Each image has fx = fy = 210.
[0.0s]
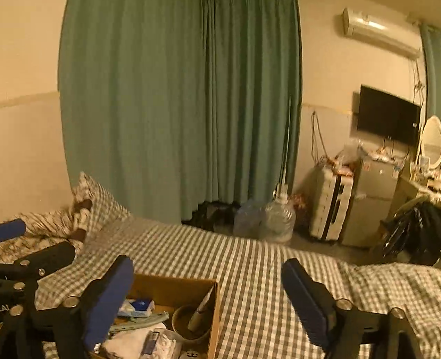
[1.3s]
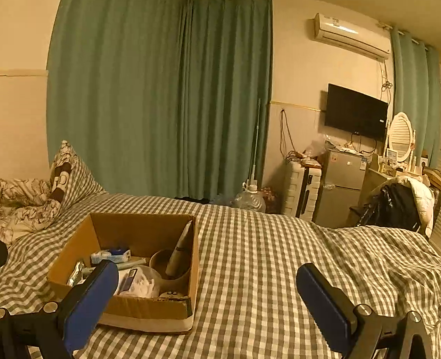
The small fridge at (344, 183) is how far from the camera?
I'd estimate 166.1 cm.

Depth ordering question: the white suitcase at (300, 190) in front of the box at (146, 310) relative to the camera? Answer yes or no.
no

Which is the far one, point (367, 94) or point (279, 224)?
Farther: point (367, 94)

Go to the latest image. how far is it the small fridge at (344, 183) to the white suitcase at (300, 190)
Close to 42.3 cm.

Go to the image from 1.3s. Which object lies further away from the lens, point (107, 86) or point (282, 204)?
Farther: point (282, 204)

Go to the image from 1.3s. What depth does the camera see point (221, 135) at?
Roughly 222.8 cm.

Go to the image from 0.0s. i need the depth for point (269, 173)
I'd say 221.0 cm.

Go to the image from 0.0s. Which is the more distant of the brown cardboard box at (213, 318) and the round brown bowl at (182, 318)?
The round brown bowl is farther.

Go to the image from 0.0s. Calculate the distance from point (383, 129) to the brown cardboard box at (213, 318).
214.7 cm

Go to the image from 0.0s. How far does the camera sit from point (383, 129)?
Somewhere near 156.3 cm.

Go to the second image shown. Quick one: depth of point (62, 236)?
That's 41.4 cm.

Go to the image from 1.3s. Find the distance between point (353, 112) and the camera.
It's about 178.8 cm away.

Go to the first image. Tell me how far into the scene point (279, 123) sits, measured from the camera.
It's 202.1 cm away.

